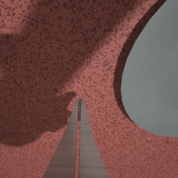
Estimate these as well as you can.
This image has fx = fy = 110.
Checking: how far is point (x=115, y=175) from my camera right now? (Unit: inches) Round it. 11 inches
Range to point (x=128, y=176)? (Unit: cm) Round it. 28 centimeters
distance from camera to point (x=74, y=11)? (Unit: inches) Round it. 4 inches
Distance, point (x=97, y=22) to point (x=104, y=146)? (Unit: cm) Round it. 20 centimeters
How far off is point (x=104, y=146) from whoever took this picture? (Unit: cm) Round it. 22 centimeters
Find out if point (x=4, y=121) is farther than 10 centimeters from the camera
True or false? true
